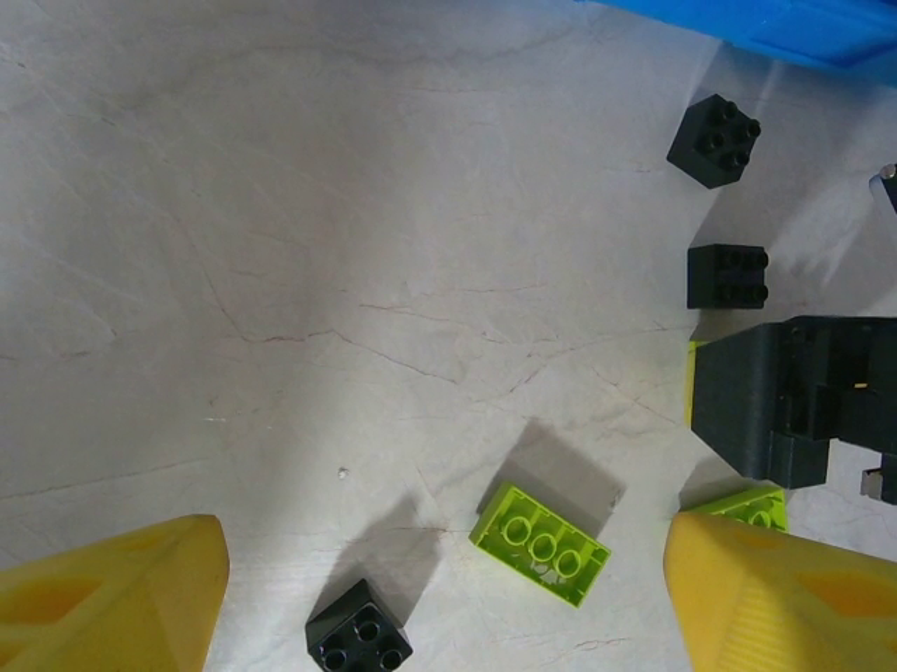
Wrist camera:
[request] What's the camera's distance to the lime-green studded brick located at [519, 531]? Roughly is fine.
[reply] 25 centimeters.
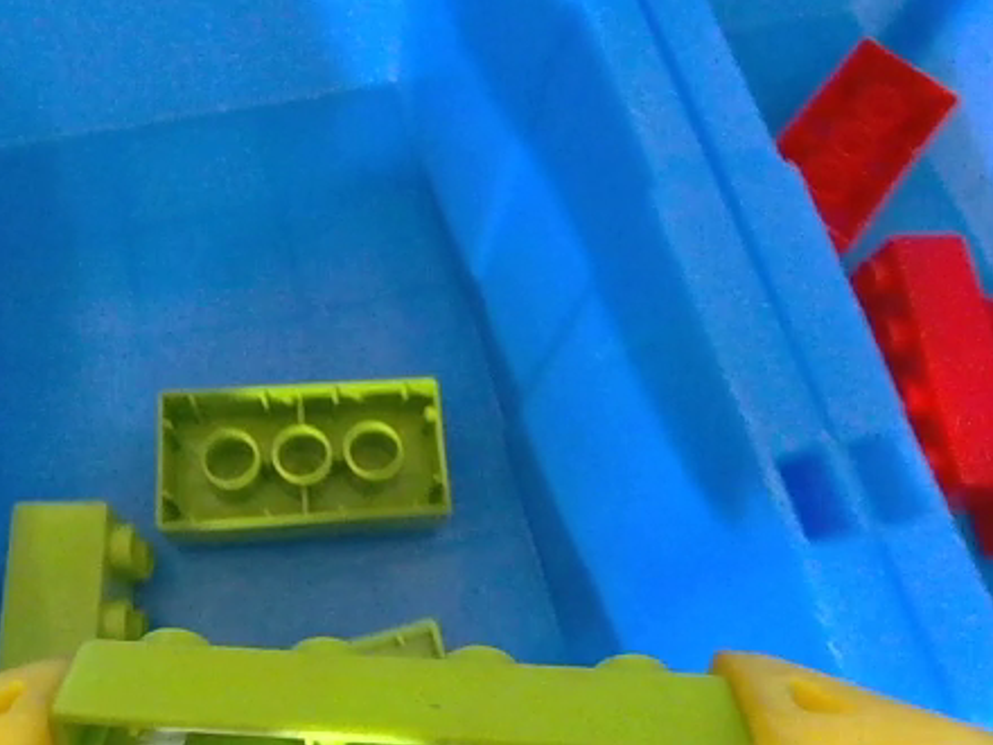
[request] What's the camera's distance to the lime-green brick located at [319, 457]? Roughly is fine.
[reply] 21 centimeters.
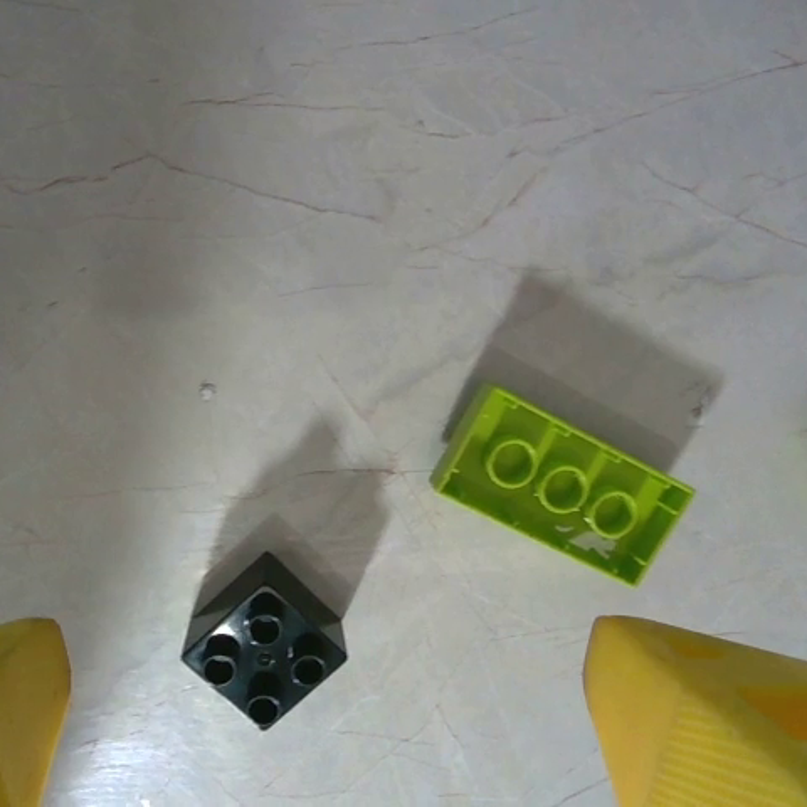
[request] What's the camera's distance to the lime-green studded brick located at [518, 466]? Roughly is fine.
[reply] 17 centimeters.
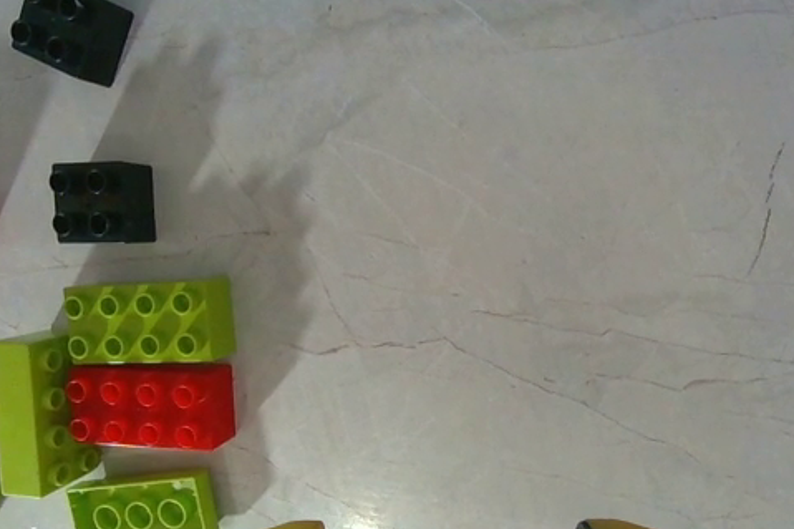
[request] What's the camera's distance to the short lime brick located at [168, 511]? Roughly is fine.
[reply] 27 centimeters.
